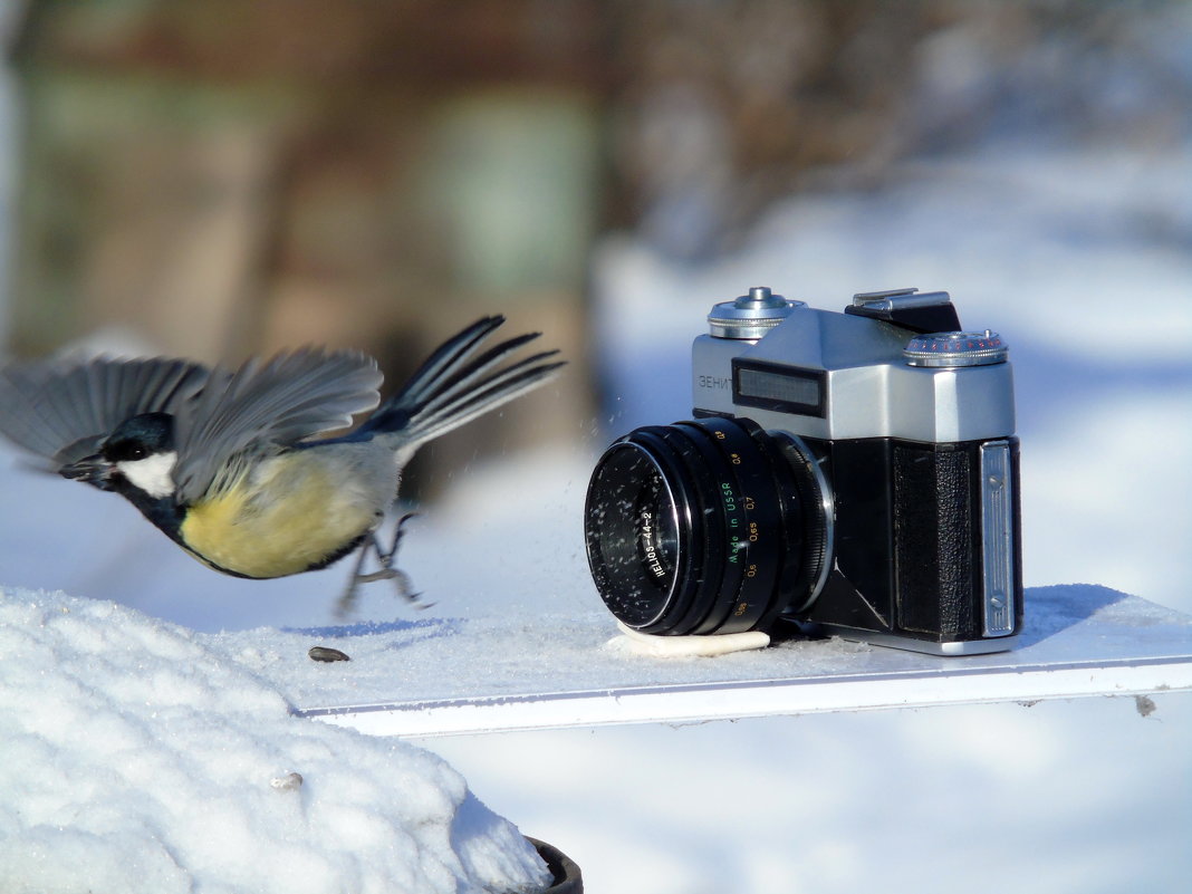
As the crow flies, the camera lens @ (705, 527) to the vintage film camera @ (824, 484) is 3.9 centimetres.
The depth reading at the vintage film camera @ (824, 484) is 61.2 centimetres.
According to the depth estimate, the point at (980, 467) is 58.6 centimetres from the camera.
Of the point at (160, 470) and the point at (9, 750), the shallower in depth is the point at (9, 750).
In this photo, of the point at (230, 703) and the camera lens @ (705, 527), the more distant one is the camera lens @ (705, 527).
